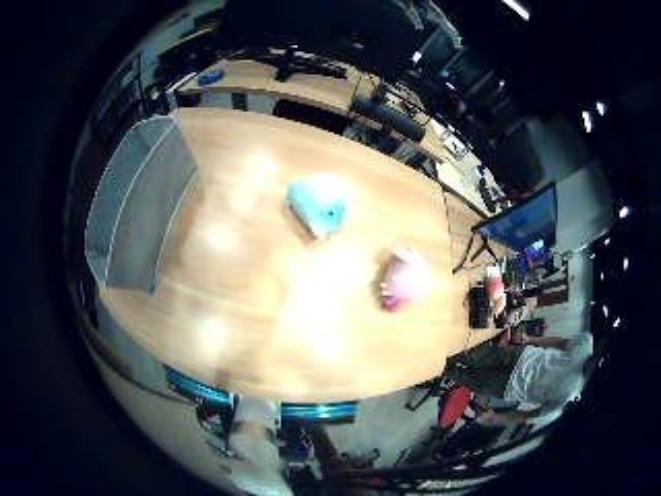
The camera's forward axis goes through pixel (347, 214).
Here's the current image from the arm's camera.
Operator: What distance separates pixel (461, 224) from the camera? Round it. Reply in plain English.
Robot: Pixel (461, 224) sits about 66 cm away.
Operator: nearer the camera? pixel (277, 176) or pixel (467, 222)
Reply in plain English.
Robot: That's pixel (277, 176).
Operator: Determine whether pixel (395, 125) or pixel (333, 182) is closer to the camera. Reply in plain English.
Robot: It looks like pixel (333, 182) is nearer.
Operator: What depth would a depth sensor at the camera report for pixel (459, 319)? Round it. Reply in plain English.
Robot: Roughly 47 cm.
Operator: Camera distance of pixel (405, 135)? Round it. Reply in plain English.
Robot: I'd estimate 49 cm.
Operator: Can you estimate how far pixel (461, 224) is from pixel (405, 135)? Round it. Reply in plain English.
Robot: My estimate is 51 cm.
